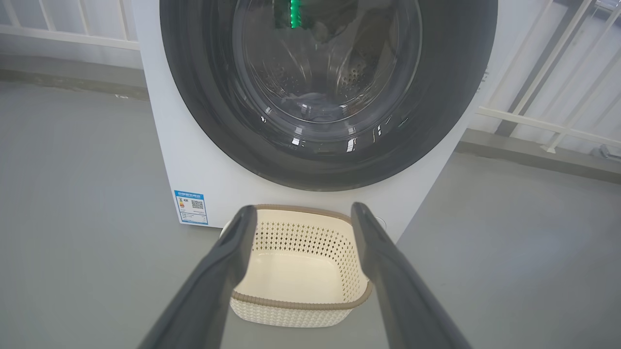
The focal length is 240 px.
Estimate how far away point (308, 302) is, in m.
0.481
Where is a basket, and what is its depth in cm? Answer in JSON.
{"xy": [301, 290], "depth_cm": 50.2}
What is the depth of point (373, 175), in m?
0.425
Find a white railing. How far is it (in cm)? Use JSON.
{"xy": [563, 130], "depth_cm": 128.2}
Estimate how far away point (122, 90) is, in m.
0.946
